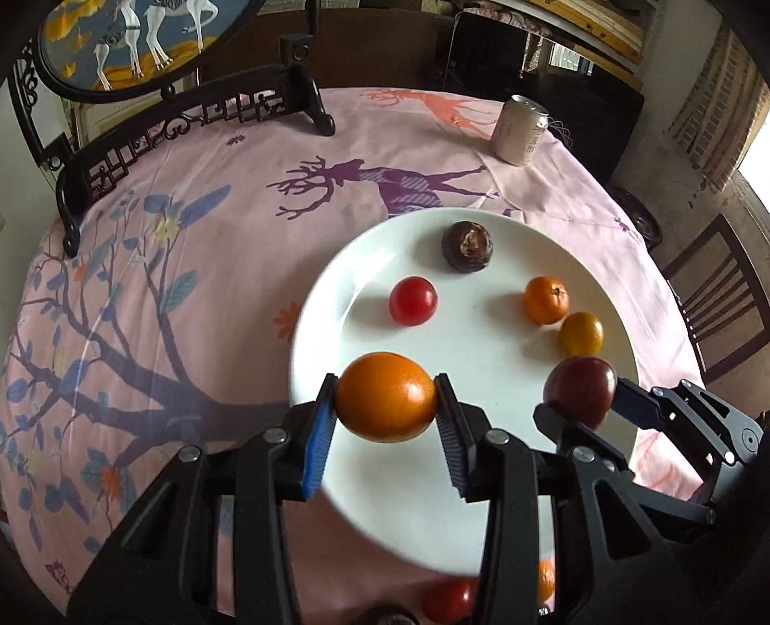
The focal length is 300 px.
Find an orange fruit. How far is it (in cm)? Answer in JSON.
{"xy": [386, 395], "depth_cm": 9.7}
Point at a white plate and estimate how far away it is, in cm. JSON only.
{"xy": [397, 493], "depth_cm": 14.0}
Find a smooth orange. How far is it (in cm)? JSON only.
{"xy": [581, 332], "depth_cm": 18.0}
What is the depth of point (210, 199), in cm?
24.4
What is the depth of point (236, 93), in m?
0.27
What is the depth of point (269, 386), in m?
0.17
